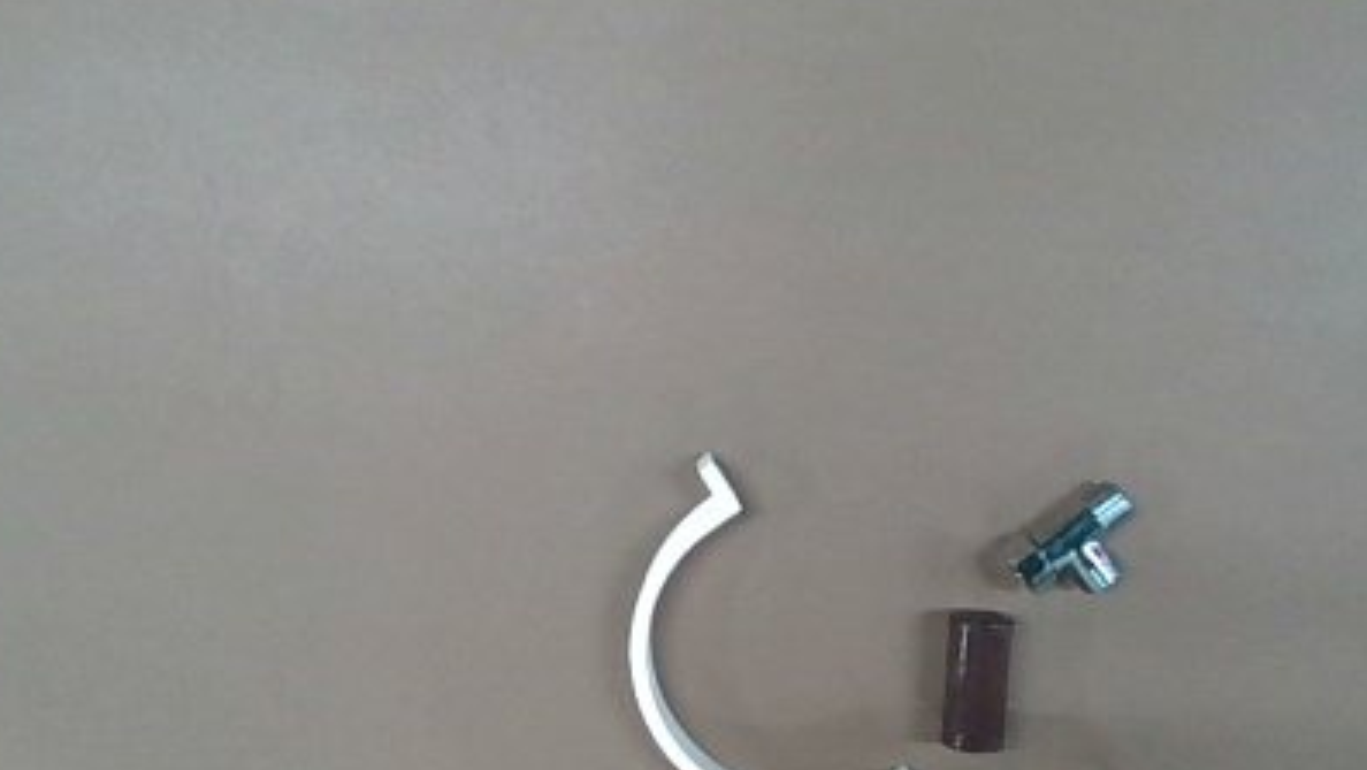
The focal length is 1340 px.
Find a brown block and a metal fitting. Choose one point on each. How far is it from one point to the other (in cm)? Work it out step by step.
Brown block: at (971, 681), depth: about 60.3 cm
Metal fitting: at (1071, 547), depth: about 59.7 cm
Difference across the image: about 7.5 cm
Depth difference = 60.3 - 59.7 = 0.6 cm
Distance = sqrt(difference across the image^2 + depth difference^2) = sqrt(7.5^2 + 0.6^2) = 7.5 cm
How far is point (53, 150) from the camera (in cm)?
61.8
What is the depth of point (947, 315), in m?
0.605
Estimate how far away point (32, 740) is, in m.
0.657
